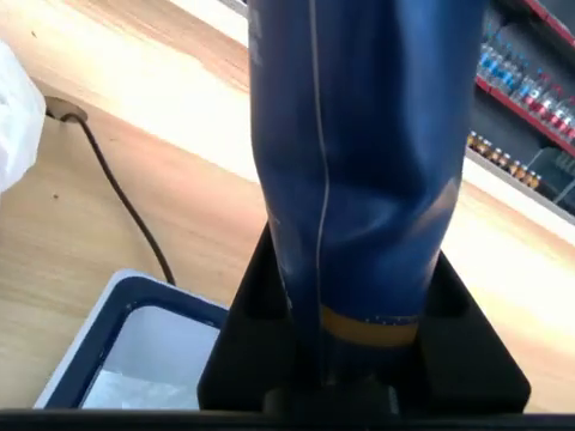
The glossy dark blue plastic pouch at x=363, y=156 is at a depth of 5.0 centimetres.
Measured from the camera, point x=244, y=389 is 6.8 centimetres away.
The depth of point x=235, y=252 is 37.7 centimetres.
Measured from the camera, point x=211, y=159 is 48.9 centimetres away.
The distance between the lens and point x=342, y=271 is 6.0 centimetres.
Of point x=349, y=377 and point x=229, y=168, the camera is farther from point x=229, y=168.
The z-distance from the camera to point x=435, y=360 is 6.9 centimetres.
